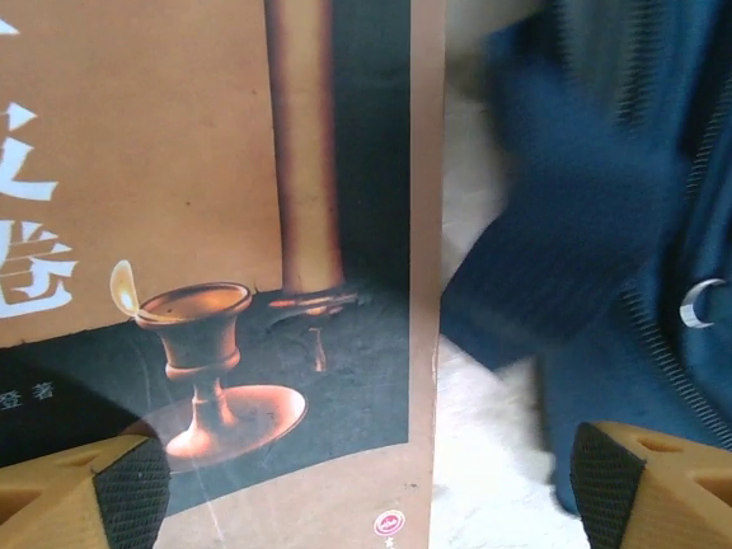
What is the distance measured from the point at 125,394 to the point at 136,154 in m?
0.042

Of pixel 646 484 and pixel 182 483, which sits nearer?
pixel 646 484

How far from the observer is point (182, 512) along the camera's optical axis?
4.02 inches

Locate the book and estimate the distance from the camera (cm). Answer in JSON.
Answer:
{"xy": [209, 156], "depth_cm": 8.0}

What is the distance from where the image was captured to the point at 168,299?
0.278 feet

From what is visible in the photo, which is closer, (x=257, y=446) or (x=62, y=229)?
(x=62, y=229)

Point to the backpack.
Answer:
(615, 220)

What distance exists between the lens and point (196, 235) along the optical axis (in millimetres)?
83

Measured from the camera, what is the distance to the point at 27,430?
0.266 ft

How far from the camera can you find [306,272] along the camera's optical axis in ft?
0.312

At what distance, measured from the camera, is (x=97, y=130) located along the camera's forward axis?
72 millimetres

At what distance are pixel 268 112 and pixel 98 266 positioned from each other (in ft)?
0.121

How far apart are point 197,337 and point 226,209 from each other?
2.4 cm

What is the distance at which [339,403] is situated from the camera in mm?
110

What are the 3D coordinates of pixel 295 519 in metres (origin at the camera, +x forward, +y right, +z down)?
(0.118, -0.017, 0.058)

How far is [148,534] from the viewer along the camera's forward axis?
0.295 ft

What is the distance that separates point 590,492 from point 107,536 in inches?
3.18

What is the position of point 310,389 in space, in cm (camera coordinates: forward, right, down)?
(10.6, -1.2, 2.4)
